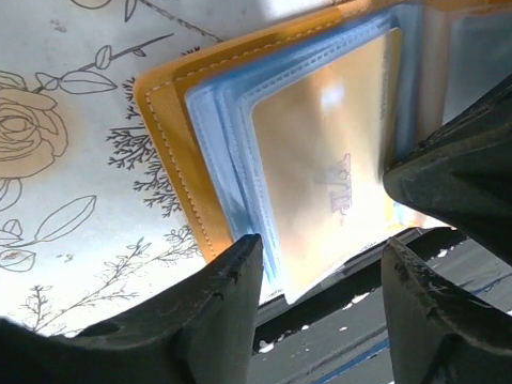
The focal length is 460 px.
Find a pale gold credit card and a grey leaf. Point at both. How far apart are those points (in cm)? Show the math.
Pale gold credit card: at (322, 122), depth ≈ 13.4 cm
Grey leaf: at (73, 213), depth ≈ 12.8 cm
Difference in the image plane ≈ 7.4 cm
Depth difference = 13.4 - 12.8 = 0.6 cm
Distance = sqrt(difference in the image plane^2 + depth difference^2) = sqrt(7.4^2 + 0.6^2) = 7.4 cm
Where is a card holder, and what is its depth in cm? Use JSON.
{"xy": [445, 4], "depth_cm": 12.7}
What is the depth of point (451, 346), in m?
0.069
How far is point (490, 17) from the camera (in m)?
0.129
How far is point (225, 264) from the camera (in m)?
0.113
